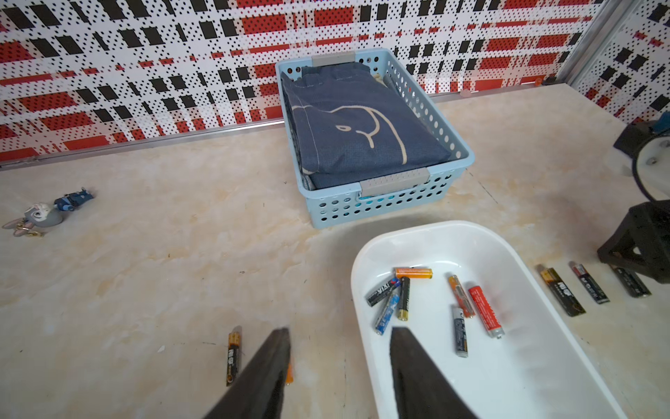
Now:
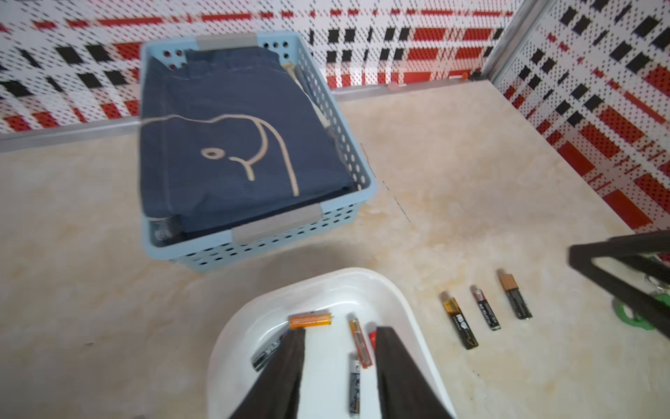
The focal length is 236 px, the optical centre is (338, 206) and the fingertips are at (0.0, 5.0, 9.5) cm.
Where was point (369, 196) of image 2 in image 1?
[467, 163]
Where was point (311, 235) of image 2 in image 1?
[405, 207]
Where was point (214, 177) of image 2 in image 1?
[347, 143]
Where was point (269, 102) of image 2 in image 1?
[373, 98]
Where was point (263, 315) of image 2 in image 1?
[373, 262]
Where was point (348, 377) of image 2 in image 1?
[453, 323]
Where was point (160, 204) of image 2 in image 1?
[313, 159]
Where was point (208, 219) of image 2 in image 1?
[337, 178]
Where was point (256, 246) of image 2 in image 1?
[363, 209]
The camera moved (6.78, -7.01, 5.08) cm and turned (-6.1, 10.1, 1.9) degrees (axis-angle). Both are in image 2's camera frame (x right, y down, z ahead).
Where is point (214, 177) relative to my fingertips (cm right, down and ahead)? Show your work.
Same point in image 1: (347, 143)
Lens distortion: small
Without the rotation = (347, 143) rotated by (6.1, -10.1, -1.9) degrees = (302, 115)
Parallax in x = 302 - 214 = 88 px
Pixels from centre = 302 - 338 = -36 px
Depth = (focal length * move right - pixels from centre * move ahead) / parallax = (236 * 6.78 - (-36) * 5.08) / 88 = (1600.08 - (-182.88)) / 88 = 1782.96 / 88 = 20.3 cm
Right of the camera = (x - centre x) * depth / focal length = (214 - 338) * 20.3 / 236 = -10.7 cm
Down from the camera = (y - centre y) * depth / focal length = (177 - 206) * 20.3 / 236 = -2.5 cm
Offset = (right, down, depth) - fingertips = (-10.7, -2.5, 20.3) - (0.0, 5.0, 9.5) = (-10.7, -7.5, 10.8) cm
Is that point where the fingertips would close? no
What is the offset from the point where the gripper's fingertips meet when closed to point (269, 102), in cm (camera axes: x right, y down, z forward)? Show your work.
Same point in image 1: (373, 98)
Lens distortion: small
Without the rotation = (373, 98) rotated by (6.1, -10.1, -1.9) degrees = (328, 67)
Parallax in x = 328 - 269 = 59 px
Pixels from centre = 328 - 338 = -10 px
Depth = (focal length * move right - pixels from centre * move ahead) / parallax = (236 * 6.78 - (-10) * 5.08) / 59 = (1600.08 - (-50.8)) / 59 = 1650.88 / 59 = 28.0 cm
Right of the camera ~ -8.2 cm
Down from the camera ~ -11.6 cm
Offset = (right, down, depth) - fingertips = (-8.2, -11.6, 28.0) - (0.0, 5.0, 9.5) = (-8.2, -16.6, 18.5) cm
Is that point where the fingertips would close? no
